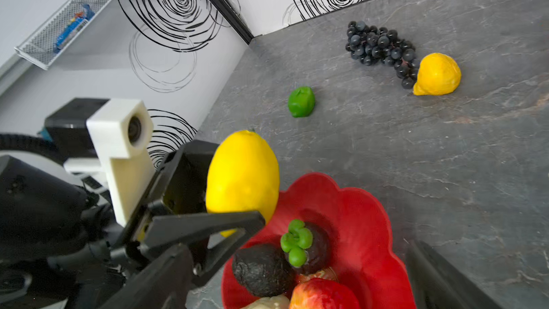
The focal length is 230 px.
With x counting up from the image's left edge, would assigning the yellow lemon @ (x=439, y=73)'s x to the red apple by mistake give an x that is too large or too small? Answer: too large
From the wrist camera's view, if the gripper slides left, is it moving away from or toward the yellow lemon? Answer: away from
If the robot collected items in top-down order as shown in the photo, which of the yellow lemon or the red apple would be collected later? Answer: the red apple
